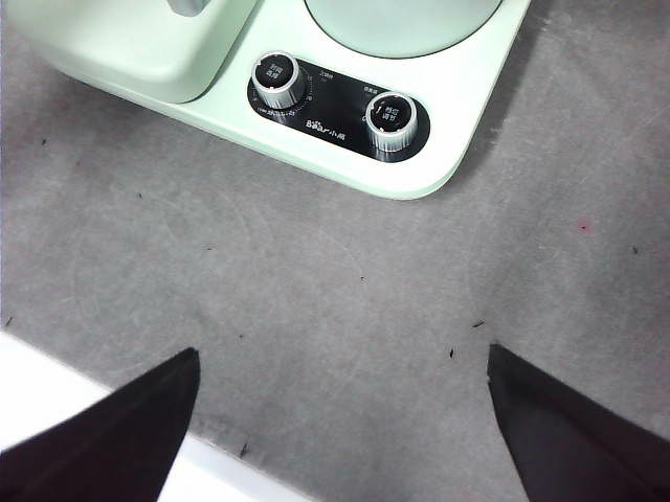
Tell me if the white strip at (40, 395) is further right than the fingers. No
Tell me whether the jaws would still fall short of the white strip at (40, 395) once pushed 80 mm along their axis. Yes
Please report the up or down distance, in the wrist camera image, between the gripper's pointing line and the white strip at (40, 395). Down 164 mm
